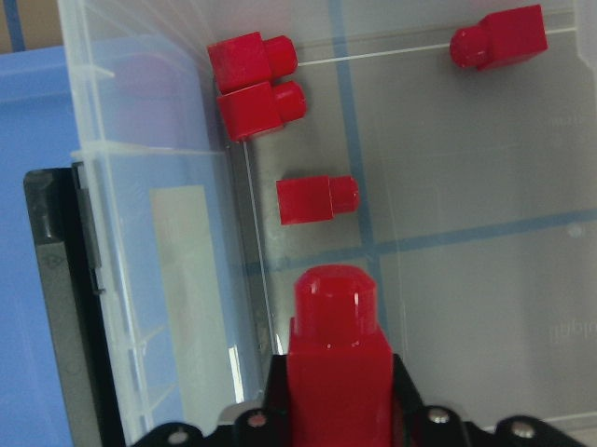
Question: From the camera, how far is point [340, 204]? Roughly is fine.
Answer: Maybe 30 cm.

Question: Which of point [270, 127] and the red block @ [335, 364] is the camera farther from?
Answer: Point [270, 127].

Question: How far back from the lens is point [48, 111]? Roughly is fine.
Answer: Point [48, 111] sits about 33 cm away.

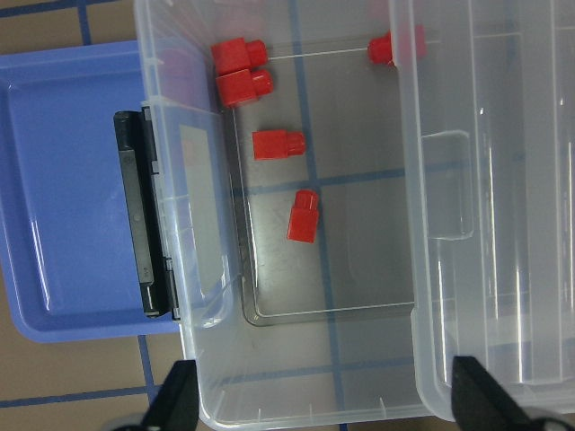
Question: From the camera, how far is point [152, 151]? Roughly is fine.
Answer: Maybe 33 cm.

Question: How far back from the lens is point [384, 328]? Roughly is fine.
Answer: Point [384, 328] sits about 51 cm away.

